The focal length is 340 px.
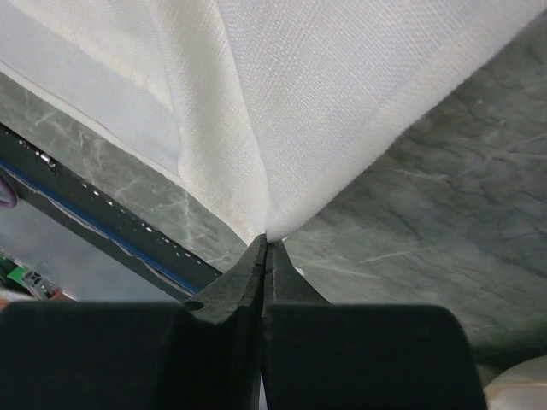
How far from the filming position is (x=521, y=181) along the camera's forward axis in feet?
0.38

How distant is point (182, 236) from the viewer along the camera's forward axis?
0.26m

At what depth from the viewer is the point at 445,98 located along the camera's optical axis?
107 millimetres

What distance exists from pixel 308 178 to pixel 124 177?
0.501ft

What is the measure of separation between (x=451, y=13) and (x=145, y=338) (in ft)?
0.34

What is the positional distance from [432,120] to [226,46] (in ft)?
0.26

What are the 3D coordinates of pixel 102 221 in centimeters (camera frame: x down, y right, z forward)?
(1.7, -16.4, 31.0)

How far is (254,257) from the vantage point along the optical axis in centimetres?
11.4

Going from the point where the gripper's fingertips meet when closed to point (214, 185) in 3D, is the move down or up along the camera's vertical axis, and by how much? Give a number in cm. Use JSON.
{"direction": "up", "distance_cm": 2.8}

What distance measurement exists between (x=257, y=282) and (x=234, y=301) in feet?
0.05

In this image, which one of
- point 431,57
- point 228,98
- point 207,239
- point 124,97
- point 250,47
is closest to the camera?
point 431,57

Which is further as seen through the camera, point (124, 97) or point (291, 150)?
point (124, 97)

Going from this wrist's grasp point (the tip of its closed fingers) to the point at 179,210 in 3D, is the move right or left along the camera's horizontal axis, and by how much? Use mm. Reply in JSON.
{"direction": "left", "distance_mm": 65}

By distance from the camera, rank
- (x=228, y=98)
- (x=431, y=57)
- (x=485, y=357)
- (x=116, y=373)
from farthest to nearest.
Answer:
(x=485, y=357) → (x=228, y=98) → (x=431, y=57) → (x=116, y=373)

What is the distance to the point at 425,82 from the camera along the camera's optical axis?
0.10m

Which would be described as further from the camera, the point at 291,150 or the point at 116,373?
the point at 291,150

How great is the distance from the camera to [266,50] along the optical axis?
0.393 feet

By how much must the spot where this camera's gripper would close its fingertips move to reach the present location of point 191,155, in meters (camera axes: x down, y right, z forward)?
(-0.043, -0.039, 0.018)

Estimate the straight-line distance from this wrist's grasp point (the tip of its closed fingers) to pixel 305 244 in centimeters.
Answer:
5.2

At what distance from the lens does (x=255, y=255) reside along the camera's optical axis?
0.12 metres

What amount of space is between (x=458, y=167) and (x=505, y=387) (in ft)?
0.35

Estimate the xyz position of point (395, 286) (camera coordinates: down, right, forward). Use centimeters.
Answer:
(4.7, 6.5, 18.8)

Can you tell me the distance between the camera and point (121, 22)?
14.1 centimetres

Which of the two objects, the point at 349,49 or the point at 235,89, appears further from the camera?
the point at 235,89

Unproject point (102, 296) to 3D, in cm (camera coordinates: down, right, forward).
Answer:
(15.0, -28.4, 53.4)

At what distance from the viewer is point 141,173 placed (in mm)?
222

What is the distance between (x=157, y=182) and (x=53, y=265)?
0.44 meters
